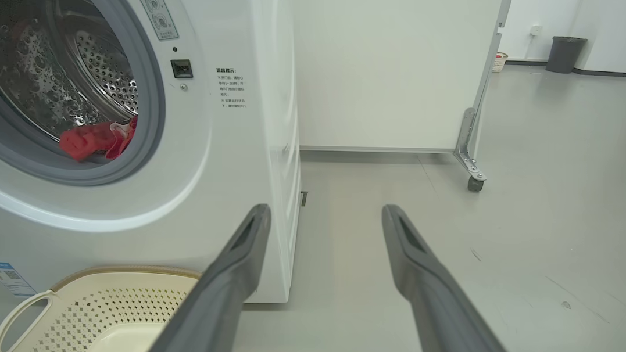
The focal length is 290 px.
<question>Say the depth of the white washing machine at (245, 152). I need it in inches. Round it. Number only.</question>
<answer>16</answer>
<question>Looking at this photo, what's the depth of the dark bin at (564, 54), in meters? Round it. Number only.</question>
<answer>2.99</answer>
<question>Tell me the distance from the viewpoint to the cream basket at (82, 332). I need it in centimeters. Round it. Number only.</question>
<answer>48</answer>
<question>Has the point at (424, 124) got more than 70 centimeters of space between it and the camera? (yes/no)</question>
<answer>yes</answer>
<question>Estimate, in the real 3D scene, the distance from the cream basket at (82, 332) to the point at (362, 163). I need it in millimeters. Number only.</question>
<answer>1012</answer>
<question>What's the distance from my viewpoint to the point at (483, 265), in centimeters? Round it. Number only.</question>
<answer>68</answer>
